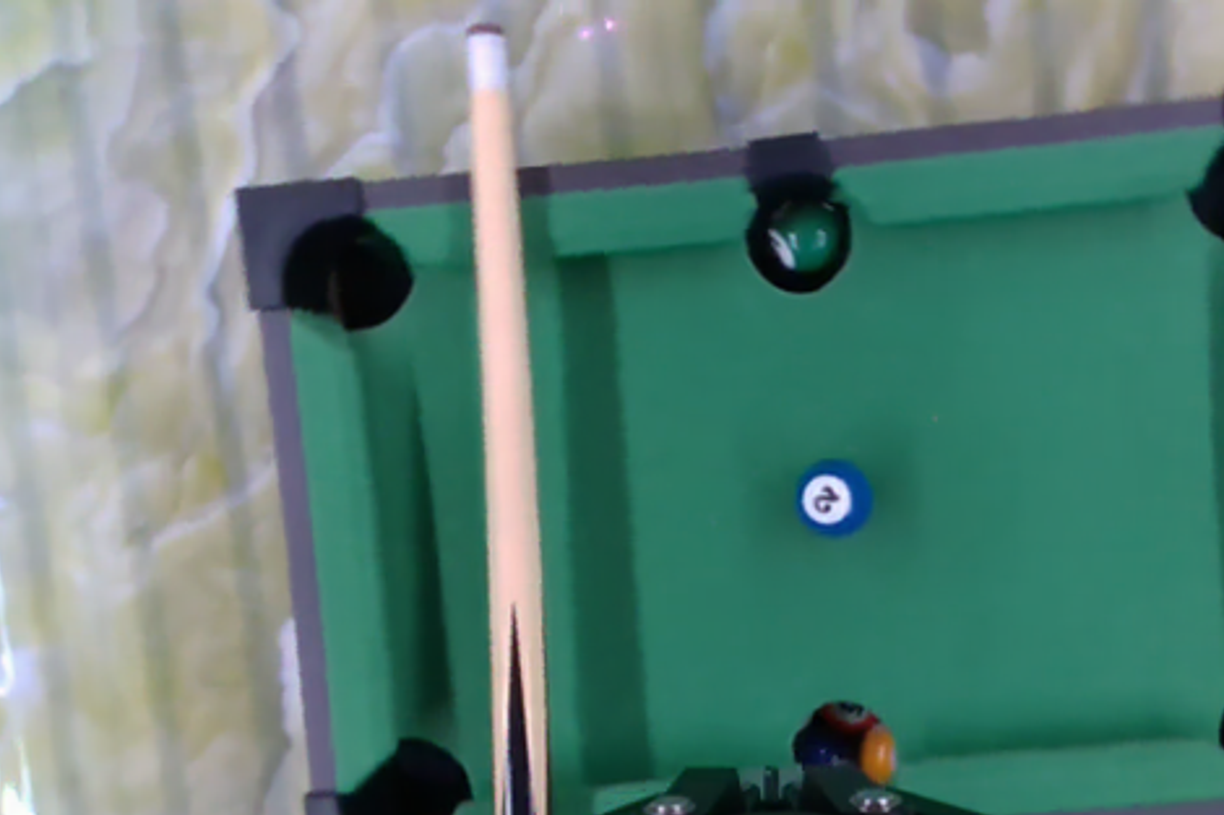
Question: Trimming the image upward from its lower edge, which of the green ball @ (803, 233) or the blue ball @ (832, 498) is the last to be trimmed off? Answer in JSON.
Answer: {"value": "the green ball"}

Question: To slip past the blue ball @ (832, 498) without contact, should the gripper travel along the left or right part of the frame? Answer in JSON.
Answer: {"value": "left"}

